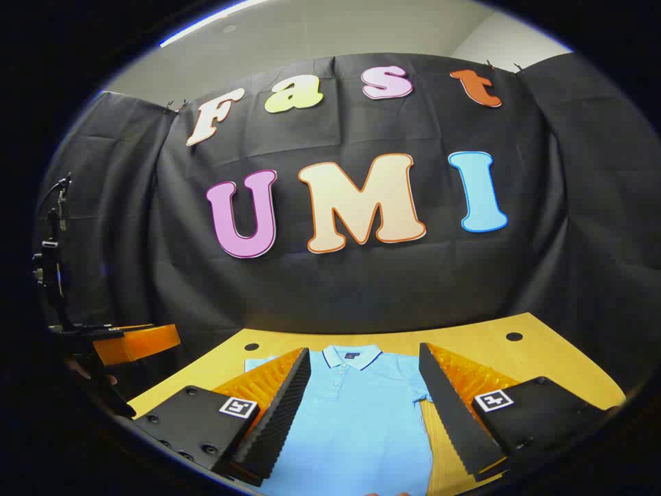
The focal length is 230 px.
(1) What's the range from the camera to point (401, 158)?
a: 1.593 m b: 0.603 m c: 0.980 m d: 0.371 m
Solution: b: 0.603 m
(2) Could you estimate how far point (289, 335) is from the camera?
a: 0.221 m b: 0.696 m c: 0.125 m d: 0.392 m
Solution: b: 0.696 m
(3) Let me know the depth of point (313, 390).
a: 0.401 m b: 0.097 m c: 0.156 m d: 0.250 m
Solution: a: 0.401 m
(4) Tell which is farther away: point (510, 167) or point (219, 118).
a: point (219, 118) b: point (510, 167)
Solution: a: point (219, 118)
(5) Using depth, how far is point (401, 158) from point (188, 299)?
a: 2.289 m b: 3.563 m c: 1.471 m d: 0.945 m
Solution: d: 0.945 m
